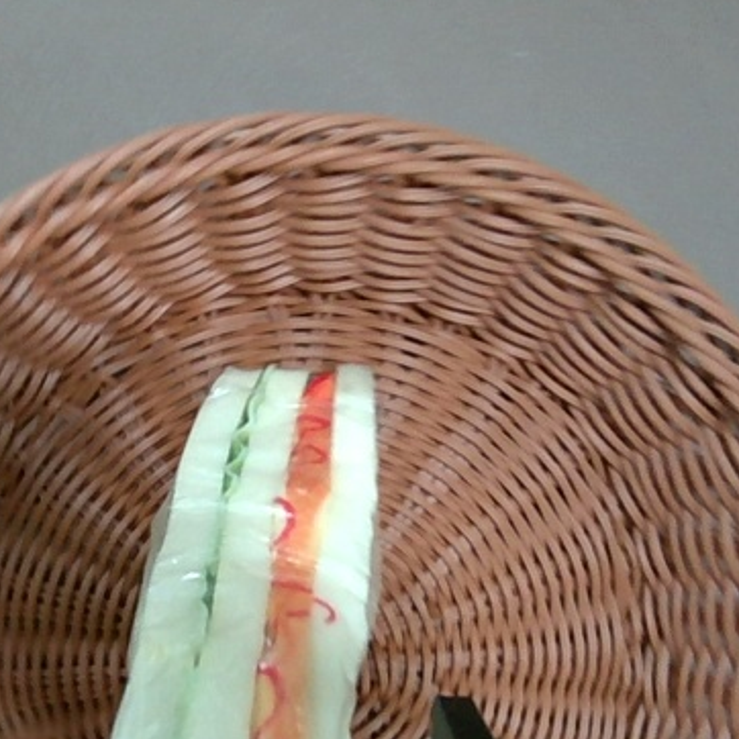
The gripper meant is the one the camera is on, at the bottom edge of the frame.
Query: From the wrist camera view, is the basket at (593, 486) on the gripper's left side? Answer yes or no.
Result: No.
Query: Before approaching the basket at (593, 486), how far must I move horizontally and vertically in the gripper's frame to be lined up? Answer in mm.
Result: Right 115 mm, up 28 mm.
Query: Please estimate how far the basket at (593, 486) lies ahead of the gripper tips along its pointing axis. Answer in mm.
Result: Around 92 mm.
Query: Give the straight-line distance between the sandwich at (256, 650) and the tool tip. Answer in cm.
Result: Around 1.6 cm.
